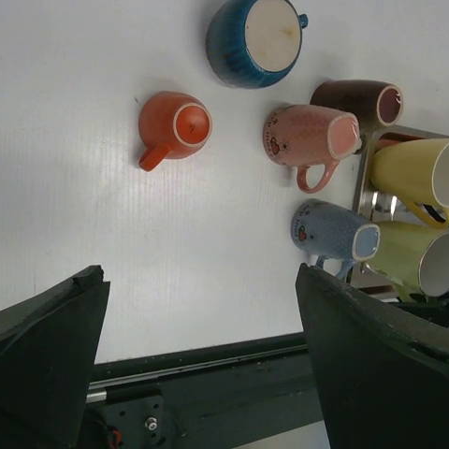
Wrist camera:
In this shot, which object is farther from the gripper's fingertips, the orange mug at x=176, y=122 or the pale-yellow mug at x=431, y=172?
the pale-yellow mug

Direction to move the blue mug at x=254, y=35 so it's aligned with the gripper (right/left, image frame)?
left

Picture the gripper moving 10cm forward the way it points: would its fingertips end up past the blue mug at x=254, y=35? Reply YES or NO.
NO

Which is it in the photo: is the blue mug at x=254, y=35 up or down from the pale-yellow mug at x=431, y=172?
up

